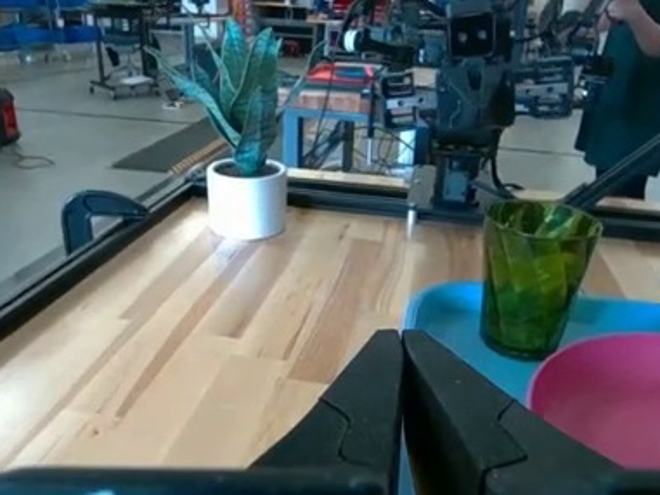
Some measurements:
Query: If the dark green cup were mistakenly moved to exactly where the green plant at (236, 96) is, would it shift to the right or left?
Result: left
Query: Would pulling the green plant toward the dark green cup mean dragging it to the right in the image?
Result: yes
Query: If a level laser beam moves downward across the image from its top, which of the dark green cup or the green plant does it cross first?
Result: the green plant
